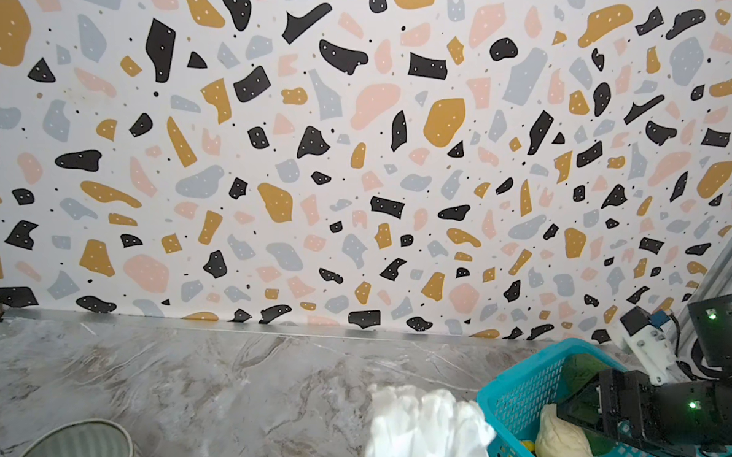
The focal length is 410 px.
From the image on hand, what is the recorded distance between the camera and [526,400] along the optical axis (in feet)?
1.704

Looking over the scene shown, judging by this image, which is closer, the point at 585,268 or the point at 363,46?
the point at 363,46

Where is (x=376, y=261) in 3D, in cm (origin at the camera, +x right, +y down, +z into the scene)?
(1.7, 5.2, 65.8)

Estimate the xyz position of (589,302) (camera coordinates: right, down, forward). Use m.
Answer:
(0.430, 0.134, 0.771)

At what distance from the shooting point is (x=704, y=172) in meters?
0.686

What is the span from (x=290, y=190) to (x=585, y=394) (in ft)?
1.448

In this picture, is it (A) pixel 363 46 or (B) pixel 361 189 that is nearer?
(A) pixel 363 46

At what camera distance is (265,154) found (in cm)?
55.6

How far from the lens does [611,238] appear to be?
0.716m

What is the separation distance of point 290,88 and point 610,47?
43.6 centimetres

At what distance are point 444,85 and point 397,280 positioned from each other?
11.39 inches

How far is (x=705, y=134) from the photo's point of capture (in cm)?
65.6

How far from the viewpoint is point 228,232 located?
59.4 centimetres

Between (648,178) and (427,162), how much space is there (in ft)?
1.259

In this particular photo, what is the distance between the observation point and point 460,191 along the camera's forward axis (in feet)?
2.070

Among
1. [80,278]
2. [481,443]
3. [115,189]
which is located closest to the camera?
[481,443]

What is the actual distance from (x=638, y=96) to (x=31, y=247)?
0.862m

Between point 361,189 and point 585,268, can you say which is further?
point 585,268

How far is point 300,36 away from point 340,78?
0.063 m

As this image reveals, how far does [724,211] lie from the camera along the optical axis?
73.0 centimetres

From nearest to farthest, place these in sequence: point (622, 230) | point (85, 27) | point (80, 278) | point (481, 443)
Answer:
point (481, 443) < point (85, 27) < point (80, 278) < point (622, 230)

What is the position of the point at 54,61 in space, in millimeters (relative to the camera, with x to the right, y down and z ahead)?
(-335, -167, 473)

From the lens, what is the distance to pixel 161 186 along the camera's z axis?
550 mm
